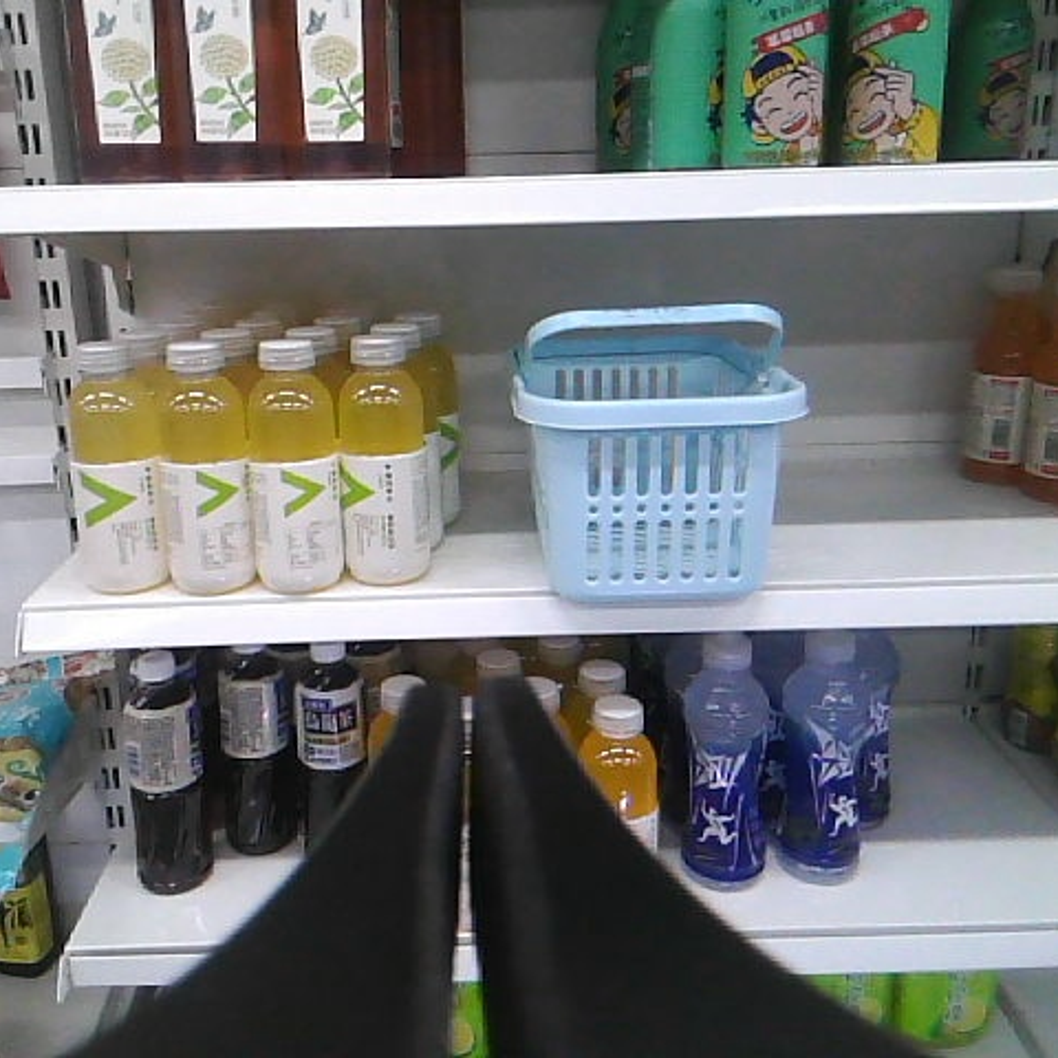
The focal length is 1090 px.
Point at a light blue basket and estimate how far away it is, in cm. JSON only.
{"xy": [653, 413], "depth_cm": 70.7}
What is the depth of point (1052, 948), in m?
0.87
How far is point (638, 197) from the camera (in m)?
0.71
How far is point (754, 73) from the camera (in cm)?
72.4
